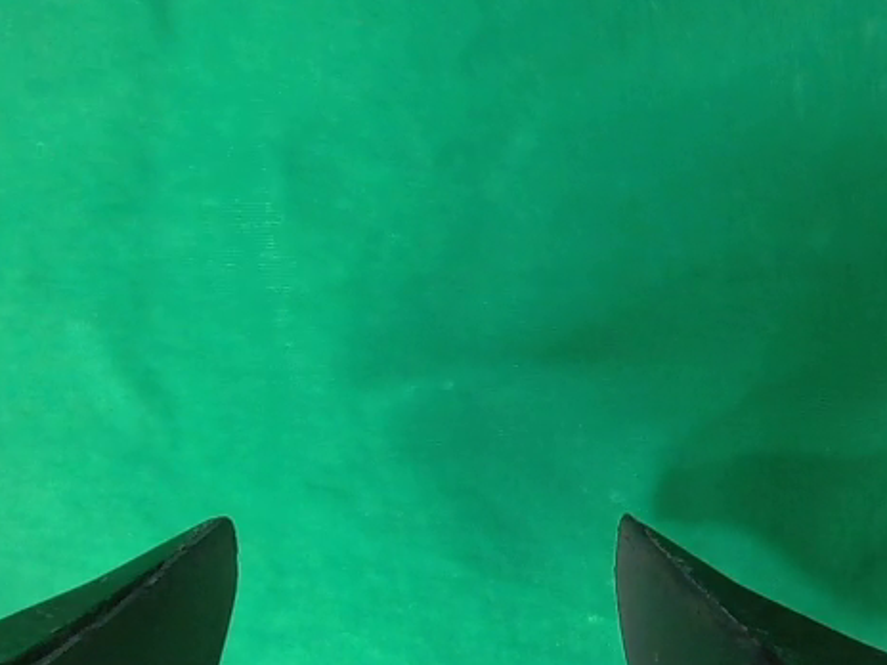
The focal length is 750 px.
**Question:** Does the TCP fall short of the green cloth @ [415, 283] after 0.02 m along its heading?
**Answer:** yes

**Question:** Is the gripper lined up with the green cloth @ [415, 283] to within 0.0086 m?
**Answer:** no

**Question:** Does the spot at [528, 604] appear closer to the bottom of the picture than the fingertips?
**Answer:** yes

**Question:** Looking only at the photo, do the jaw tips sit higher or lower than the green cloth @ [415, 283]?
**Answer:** lower

